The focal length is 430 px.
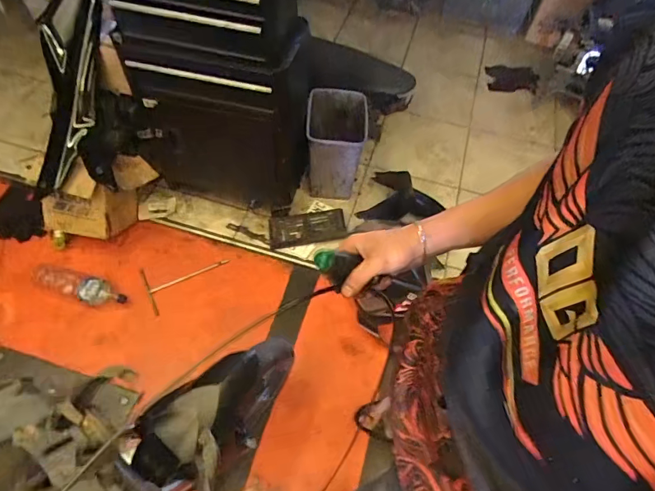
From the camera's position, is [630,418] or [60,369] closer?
[630,418]

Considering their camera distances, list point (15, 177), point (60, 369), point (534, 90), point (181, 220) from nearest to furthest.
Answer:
1. point (60, 369)
2. point (181, 220)
3. point (15, 177)
4. point (534, 90)

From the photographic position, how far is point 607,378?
0.213 meters

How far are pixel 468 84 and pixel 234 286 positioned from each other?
1684mm

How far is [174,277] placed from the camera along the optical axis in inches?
62.92

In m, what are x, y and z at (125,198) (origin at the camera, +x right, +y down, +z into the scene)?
(-0.795, -0.184, 1.697)

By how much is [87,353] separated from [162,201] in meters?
0.638

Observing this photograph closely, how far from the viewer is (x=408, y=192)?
67.06 inches

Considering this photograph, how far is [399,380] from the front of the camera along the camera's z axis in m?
0.538

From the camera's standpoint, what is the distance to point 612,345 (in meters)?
0.213

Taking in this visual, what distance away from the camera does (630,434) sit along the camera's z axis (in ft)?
0.667

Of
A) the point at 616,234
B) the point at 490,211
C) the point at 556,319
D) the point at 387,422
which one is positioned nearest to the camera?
the point at 616,234

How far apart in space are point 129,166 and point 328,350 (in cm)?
99.4

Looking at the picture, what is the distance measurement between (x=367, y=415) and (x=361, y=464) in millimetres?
135

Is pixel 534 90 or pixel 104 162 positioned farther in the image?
pixel 534 90

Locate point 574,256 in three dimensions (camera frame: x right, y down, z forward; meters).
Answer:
(0.144, 0.006, 0.251)

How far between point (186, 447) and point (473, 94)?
220.9cm

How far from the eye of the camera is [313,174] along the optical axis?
171.1 cm

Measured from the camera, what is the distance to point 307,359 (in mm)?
1460

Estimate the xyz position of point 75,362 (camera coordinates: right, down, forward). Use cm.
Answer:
(-85.6, 39.6, 146.3)

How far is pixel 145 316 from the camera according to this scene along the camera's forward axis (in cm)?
152.6

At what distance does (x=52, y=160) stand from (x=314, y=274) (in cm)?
98.4

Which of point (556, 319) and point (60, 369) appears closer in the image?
point (556, 319)
